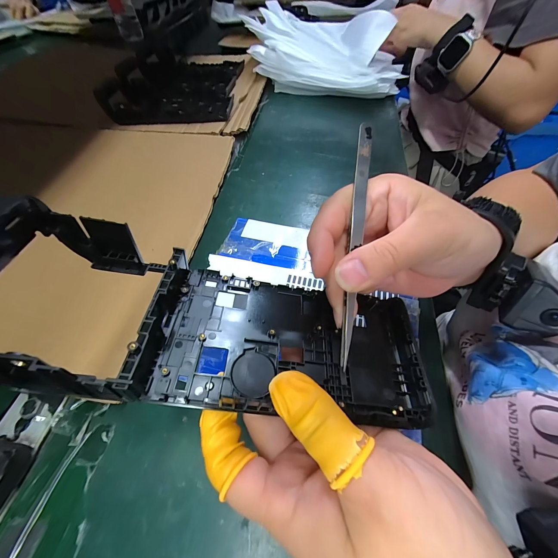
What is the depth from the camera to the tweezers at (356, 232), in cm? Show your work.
Edges: (365, 123), (343, 372)
True span parallel to the image plane ≈ 13.7 cm
Span in pixels = sqrt((365 - 343)^2 + (372 - 123)^2) = 250 px
Focal length ≈ 250 px
Depth = focal length * true span / span in pixels = 250 * 13.7 / 250 = 13.7 cm
